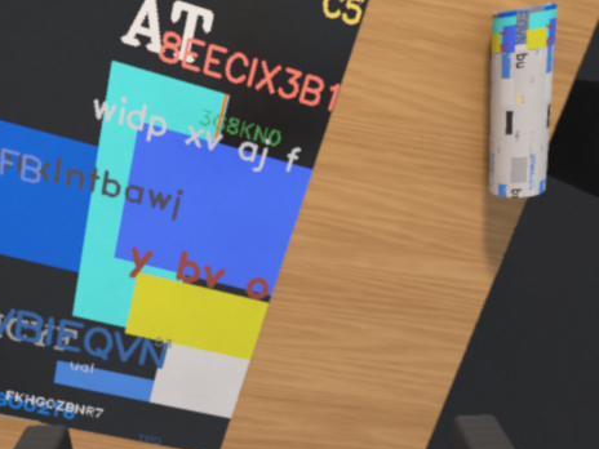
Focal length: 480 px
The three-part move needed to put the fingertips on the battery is 98mm to the right, 52mm up and 113mm forward.
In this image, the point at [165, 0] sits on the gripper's left.
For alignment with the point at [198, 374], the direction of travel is left.
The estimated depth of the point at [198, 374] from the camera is 247mm.
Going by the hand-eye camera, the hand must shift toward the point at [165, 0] up.
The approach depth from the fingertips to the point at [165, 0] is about 131mm.
